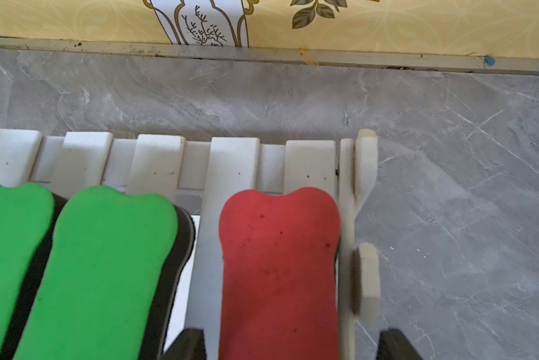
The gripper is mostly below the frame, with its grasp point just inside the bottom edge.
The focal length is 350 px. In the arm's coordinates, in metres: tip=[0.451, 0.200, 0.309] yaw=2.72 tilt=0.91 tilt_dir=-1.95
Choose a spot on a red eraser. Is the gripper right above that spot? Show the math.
Red eraser: pixel (279, 293)
Going straight down, the gripper lands at: (285, 347)
Error right in the picture ≈ -0.001 m
Error up in the picture ≈ 0.013 m
Picture right, in the arm's axes = (cos(yaw), sin(yaw)) = (cos(2.72), sin(2.72)) = (-0.912, 0.409)
Picture up, in the arm's axes = (-sin(yaw), cos(yaw)) = (-0.409, -0.912)
Move = error right × picture right + error up × picture up = -0.001 × (-0.912, 0.409) + 0.013 × (-0.409, -0.912) = (-0.004, -0.012) m
Goal = tip + move = (0.451, 0.200) + (-0.004, -0.012) = (0.447, 0.188) m
Distance to move = √((-0.004)² + (-0.012)²) = 0.013 m
Lined up (within 0.02 m)? 0.013 < 0.02, so yes
